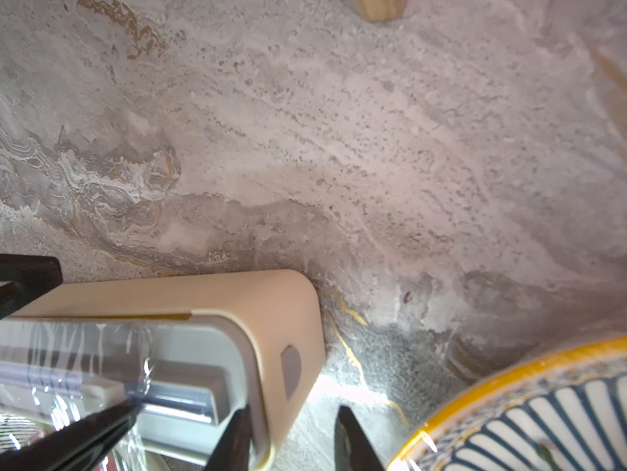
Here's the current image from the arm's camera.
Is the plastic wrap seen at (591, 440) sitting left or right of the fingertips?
right

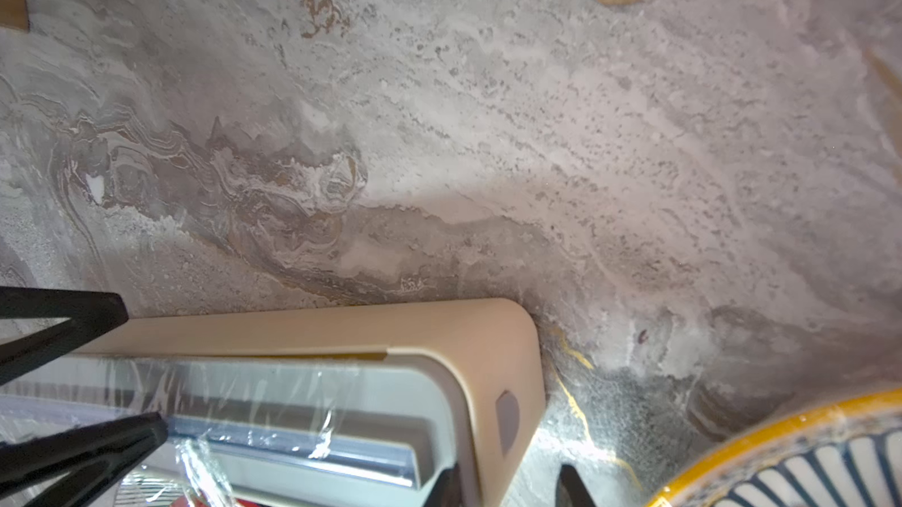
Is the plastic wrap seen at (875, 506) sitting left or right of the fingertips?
right

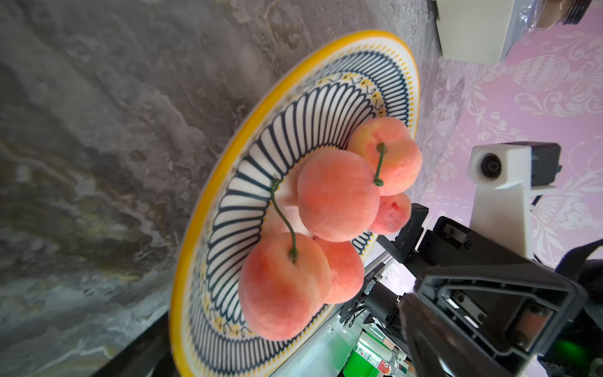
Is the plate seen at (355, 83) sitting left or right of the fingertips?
right

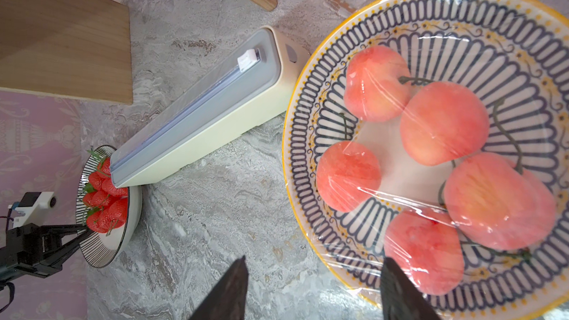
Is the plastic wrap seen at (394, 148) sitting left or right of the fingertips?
right

